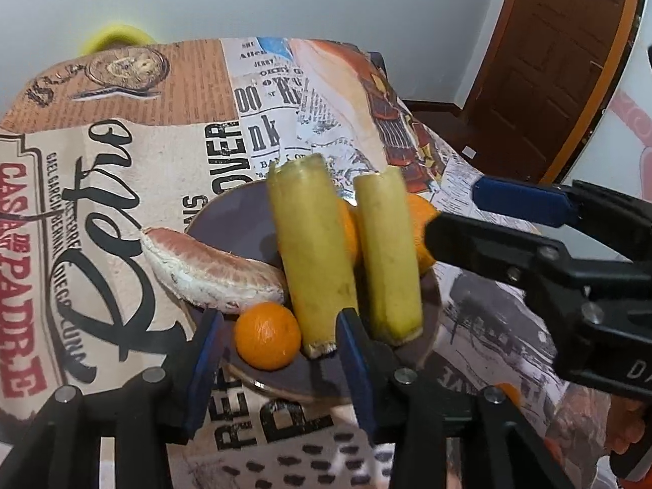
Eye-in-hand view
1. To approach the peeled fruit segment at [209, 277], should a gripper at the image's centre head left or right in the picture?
left
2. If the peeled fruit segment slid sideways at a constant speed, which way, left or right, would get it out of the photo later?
right
